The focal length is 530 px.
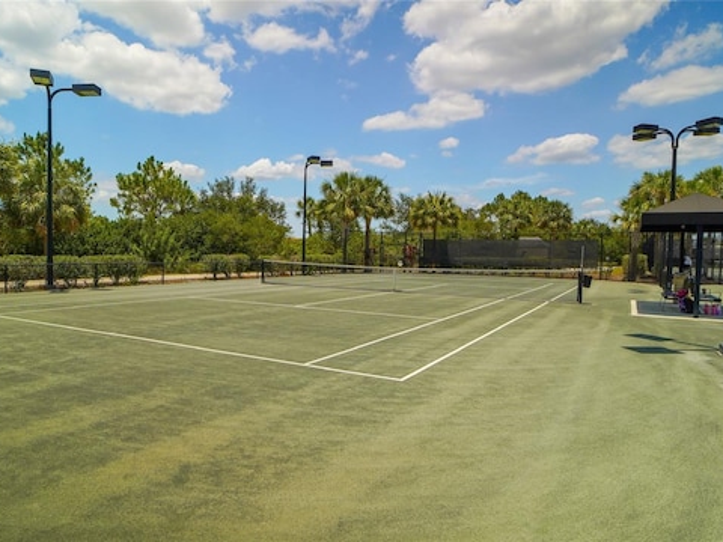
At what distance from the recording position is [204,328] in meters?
11.7

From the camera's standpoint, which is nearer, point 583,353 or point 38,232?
point 583,353

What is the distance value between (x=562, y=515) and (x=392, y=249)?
168 ft

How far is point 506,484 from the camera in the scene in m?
4.13

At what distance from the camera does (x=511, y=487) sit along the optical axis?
4.07 m

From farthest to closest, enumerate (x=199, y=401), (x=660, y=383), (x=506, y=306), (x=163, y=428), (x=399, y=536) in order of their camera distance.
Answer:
(x=506, y=306)
(x=660, y=383)
(x=199, y=401)
(x=163, y=428)
(x=399, y=536)

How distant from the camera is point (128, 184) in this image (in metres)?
63.0

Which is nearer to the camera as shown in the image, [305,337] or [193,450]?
[193,450]

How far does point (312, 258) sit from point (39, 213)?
20.0 m

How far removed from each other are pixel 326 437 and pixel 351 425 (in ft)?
1.52

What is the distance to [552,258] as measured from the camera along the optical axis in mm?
43851

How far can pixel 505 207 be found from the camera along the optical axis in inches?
2909

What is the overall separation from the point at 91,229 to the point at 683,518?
4529 cm

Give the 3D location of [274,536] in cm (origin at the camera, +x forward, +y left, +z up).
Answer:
(328, 55, -167)

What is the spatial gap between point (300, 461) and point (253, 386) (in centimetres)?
258

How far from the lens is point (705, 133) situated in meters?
20.6

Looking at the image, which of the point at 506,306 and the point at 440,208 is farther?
the point at 440,208

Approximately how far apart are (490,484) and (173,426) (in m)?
3.11

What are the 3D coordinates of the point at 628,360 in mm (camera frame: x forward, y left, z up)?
(9057, -4489, -1509)

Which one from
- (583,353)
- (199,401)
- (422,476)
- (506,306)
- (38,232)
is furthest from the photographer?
(38,232)

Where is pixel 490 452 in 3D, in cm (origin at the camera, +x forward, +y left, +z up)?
(480, -116, -164)

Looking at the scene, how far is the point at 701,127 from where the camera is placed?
20522 mm

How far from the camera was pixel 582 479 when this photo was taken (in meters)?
4.23
